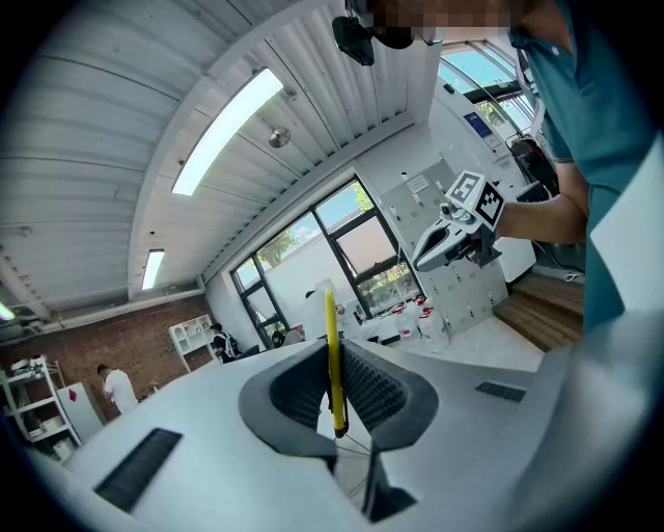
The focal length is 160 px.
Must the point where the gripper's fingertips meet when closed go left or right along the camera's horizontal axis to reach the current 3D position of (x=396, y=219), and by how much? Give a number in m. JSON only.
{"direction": "right", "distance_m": 0.786}

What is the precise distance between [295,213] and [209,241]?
6.363 feet

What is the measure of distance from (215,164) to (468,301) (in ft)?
11.727

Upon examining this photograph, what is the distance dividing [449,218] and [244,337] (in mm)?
4750

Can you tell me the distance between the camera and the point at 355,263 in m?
2.976

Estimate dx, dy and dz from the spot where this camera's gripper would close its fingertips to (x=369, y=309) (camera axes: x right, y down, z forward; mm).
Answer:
(686, 828, 2783)

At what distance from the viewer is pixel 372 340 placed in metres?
2.412

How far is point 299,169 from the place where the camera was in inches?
93.57

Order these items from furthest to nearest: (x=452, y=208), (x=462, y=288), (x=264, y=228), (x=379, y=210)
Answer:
(x=264, y=228) → (x=379, y=210) → (x=462, y=288) → (x=452, y=208)

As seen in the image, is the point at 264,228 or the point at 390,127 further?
the point at 264,228

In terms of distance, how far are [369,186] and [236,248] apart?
3.107m

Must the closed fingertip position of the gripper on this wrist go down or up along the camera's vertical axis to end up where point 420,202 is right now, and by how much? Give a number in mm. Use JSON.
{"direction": "up", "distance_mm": 819}

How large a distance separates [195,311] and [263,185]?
13.220 feet

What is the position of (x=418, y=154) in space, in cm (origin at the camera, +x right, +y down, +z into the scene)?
(141.1, -181.5, 210.0)

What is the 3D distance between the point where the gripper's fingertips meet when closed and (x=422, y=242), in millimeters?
259

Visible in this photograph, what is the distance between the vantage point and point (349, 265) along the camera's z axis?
9.775ft

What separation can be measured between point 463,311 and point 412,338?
32.96 inches

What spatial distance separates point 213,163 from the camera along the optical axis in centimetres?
138.9

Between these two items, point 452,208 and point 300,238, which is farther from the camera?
point 300,238

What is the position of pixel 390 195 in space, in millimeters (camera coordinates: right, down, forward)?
(731, -868, 1853)

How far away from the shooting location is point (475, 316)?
1.575m

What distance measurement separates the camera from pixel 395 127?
2.022 meters

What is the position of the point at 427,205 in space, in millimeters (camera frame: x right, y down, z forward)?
(1171, -723, 1706)

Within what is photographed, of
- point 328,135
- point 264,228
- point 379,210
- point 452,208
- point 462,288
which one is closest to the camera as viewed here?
point 452,208

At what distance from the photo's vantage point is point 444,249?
0.767 feet

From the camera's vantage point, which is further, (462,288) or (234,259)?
(234,259)

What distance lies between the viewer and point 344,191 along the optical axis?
289.6cm
